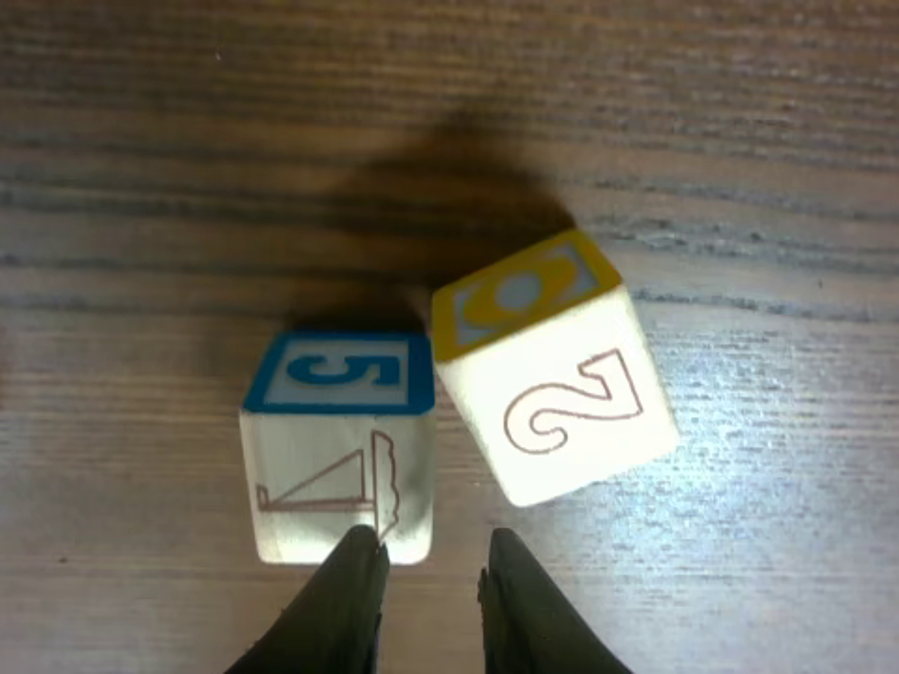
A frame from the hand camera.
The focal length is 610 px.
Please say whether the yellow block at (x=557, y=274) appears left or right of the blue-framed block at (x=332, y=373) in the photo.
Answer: right
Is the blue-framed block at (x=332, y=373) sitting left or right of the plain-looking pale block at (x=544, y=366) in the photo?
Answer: left
